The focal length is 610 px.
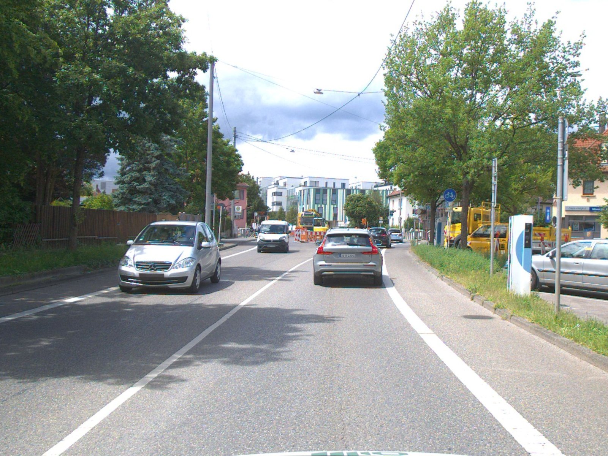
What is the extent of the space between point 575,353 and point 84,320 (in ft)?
24.0

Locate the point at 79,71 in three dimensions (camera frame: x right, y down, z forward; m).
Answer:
(-6.02, -4.02, 16.74)

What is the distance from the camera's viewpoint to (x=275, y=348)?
7861 millimetres

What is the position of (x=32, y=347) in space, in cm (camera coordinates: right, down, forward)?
(-340, 143, 785)

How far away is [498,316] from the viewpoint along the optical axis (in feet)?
35.2

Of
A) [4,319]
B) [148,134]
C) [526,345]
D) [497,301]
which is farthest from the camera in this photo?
[148,134]

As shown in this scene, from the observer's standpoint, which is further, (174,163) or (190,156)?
(190,156)

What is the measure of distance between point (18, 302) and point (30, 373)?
20.5ft

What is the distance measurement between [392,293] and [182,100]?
396 inches

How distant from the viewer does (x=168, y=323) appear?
9.88 meters

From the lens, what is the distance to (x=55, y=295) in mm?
13294

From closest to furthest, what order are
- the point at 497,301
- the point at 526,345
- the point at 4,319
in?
the point at 526,345, the point at 4,319, the point at 497,301

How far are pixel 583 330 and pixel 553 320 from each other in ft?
2.52

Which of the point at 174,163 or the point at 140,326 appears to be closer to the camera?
the point at 140,326

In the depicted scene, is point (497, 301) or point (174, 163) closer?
point (497, 301)

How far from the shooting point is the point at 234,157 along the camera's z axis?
54224mm

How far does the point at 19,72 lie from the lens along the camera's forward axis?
2001cm

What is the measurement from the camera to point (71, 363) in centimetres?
701

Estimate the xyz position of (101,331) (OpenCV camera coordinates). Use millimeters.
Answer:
(-2941, 1437, 9045)

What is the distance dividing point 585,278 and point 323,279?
6619 mm

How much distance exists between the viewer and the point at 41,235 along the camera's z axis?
24.2m

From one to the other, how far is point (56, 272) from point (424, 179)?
29.8 metres

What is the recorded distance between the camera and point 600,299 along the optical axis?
14642mm
